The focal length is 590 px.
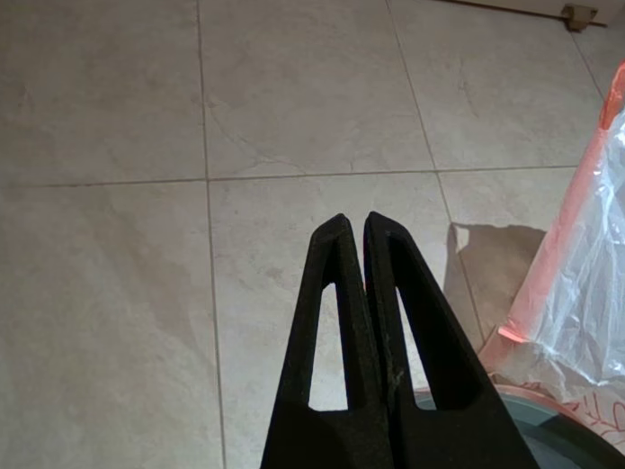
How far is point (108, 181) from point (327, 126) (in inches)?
12.49

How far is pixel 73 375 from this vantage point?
0.62 m

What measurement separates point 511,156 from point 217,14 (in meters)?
0.52

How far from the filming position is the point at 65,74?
2.773ft

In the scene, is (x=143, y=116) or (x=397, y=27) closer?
(x=143, y=116)

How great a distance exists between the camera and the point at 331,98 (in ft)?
2.94

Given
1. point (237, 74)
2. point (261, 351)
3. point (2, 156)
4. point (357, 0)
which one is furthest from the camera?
point (357, 0)

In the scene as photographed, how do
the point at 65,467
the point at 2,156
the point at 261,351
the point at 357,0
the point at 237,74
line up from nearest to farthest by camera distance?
the point at 65,467
the point at 261,351
the point at 2,156
the point at 237,74
the point at 357,0

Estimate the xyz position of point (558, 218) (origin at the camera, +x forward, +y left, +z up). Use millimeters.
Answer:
(483, -202, 13)

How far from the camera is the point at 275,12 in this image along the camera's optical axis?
0.99 meters

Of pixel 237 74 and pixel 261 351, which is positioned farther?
pixel 237 74

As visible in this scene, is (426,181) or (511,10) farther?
(511,10)

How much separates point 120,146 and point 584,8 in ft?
2.69

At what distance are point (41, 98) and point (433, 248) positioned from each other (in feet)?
1.89

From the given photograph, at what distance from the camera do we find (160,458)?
58.2 cm

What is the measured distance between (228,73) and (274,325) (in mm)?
418

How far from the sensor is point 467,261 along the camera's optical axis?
75.8 centimetres

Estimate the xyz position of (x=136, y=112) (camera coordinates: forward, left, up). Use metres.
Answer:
(0.827, 0.248, 0.171)

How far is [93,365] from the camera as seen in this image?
62.7 cm

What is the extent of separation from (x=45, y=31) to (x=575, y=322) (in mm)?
827

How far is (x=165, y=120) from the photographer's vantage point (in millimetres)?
826

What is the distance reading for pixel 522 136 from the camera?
0.90 meters

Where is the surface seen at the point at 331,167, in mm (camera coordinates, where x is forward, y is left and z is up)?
(820, -26, 91)
